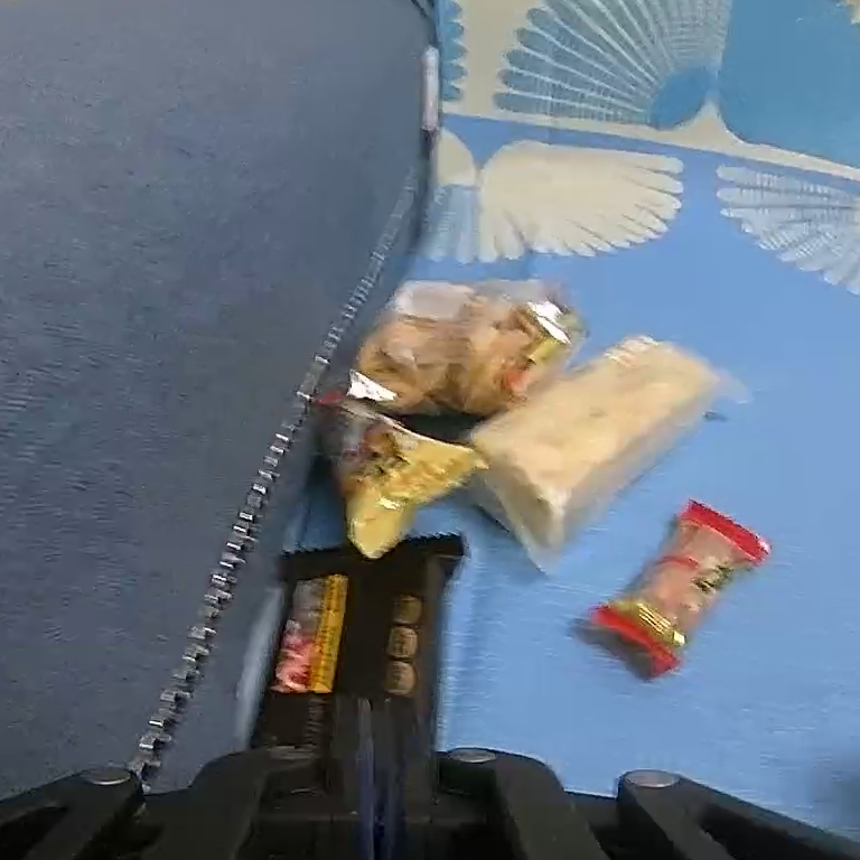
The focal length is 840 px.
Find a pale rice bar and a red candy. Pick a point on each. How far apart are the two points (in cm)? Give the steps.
Pale rice bar: pixel (587, 442), depth ≈ 25.8 cm
Red candy: pixel (678, 603), depth ≈ 22.1 cm
Offset in the image plane ≈ 5.0 cm
Depth offset = 25.8 - 22.1 = 3.7 cm
Straight-line distance = sqrt(offset in the image plane^2 + depth offset^2) = sqrt(5.0^2 + 3.7^2) = 6.2 cm
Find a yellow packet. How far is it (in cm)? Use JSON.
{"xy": [391, 471], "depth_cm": 23.1}
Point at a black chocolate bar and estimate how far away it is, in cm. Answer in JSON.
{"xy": [358, 638], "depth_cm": 21.3}
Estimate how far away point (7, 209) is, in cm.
12.3
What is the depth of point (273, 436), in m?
0.233
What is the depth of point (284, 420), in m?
0.242
